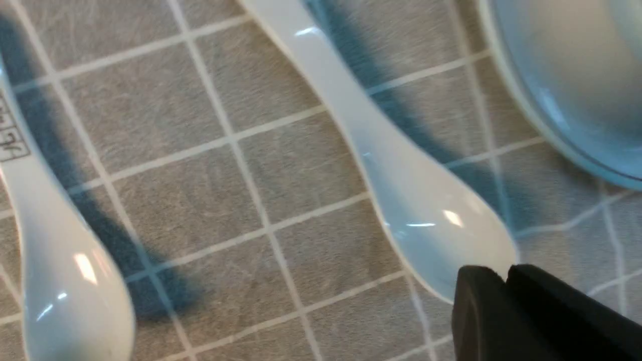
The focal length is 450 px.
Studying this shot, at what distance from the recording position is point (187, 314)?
18.2 cm

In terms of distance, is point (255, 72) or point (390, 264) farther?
point (390, 264)

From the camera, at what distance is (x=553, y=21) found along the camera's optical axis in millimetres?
171

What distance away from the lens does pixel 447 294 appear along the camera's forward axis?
0.580 feet

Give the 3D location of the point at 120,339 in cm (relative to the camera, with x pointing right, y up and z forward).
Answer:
(-7.6, -5.7, 17.0)

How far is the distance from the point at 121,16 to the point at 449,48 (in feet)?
0.385

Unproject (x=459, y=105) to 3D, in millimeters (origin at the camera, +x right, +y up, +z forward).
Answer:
(53, 32, 178)

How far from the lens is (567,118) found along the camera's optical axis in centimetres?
17.2

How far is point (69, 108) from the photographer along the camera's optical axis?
0.512ft

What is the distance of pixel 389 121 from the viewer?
17.6 cm

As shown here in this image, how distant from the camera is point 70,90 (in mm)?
155

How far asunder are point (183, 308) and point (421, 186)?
106 mm

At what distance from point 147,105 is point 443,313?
14.8 centimetres

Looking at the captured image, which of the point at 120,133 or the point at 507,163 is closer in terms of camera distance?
the point at 120,133

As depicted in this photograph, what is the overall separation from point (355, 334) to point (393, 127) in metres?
0.091

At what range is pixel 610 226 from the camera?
0.202 m

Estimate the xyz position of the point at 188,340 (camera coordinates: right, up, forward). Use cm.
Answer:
(-5.4, -6.2, 18.4)

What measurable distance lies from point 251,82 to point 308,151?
0.033 meters

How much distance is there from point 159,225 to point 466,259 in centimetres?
11.9

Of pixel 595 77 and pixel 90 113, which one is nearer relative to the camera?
pixel 90 113

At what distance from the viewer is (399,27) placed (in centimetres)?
16.8
